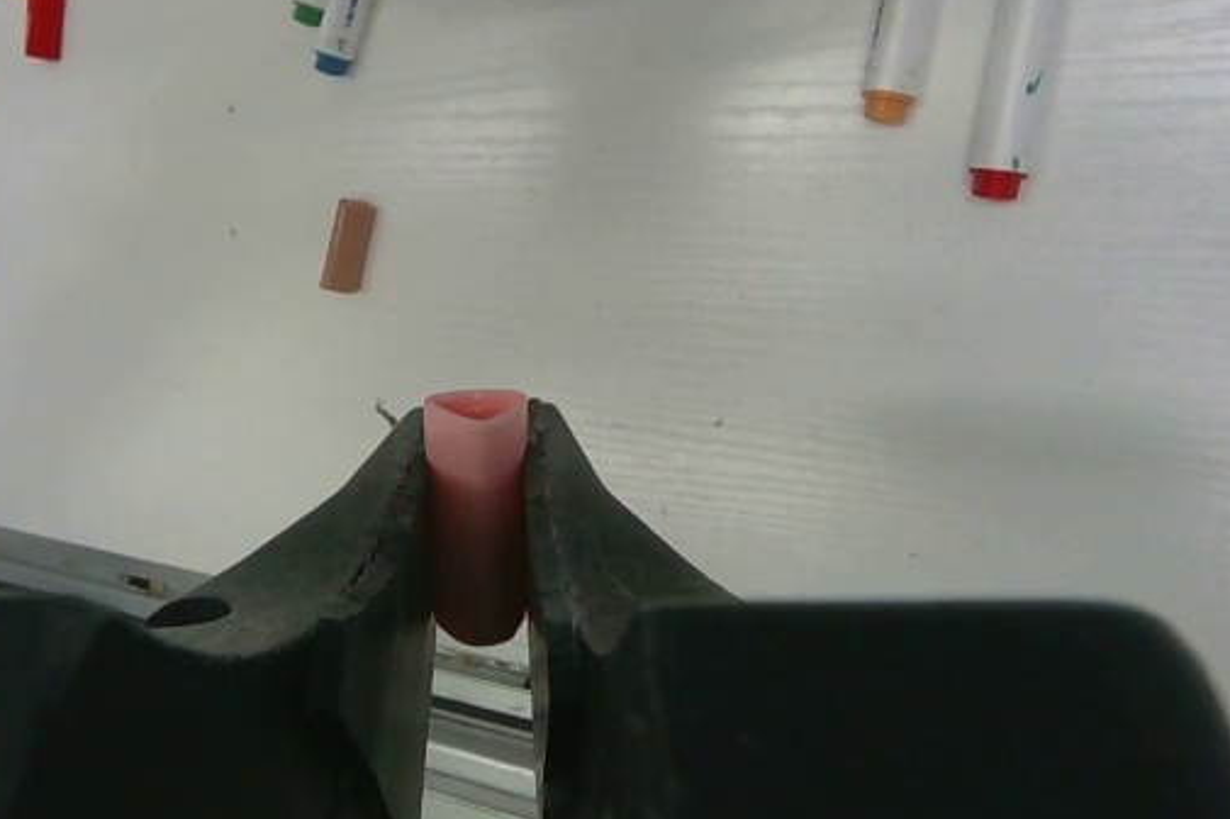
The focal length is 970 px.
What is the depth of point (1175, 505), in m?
0.218
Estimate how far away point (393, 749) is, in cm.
8.4
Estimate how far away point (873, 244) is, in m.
0.246
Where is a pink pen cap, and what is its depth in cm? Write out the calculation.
Location: (481, 508)
Edge pixels: (477, 391), (477, 644)
Span in pixels = 644 - 391 = 253 px
Actual span ≈ 3.3 cm
Distance from the camera = focal length × actual span / span in pixels = 970 × 3.3 / 253 = 12.7 cm
